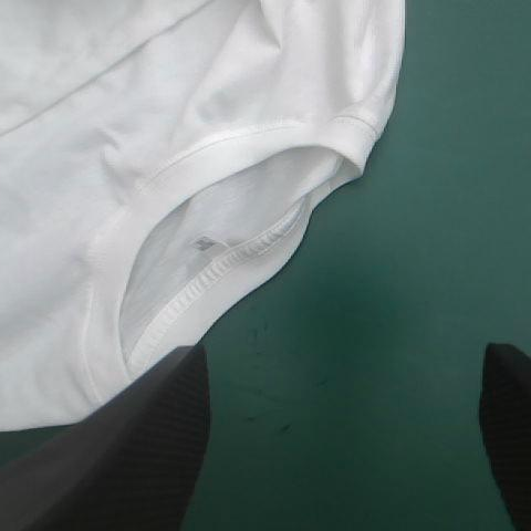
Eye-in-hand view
Operator: would 30 centimeters of forward travel leave the gripper short of the neckline at (x=220, y=238)
Yes or no?
Robot: no
Operator: In order to align with the neckline at (x=220, y=238), should the arm translate left or right?
Robot: left
